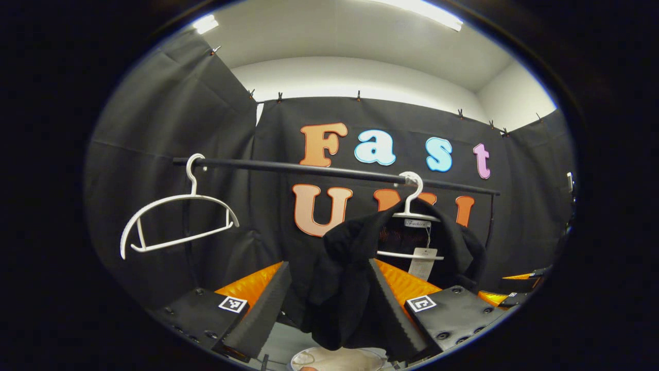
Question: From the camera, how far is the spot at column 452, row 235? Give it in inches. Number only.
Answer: 8.1

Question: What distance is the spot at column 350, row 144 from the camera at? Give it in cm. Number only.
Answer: 89.3

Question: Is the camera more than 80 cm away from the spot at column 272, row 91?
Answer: Yes.

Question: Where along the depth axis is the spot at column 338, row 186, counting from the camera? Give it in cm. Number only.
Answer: 84.3

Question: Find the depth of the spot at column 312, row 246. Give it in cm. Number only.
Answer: 85.1

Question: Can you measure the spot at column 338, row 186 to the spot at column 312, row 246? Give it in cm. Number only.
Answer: 39.7

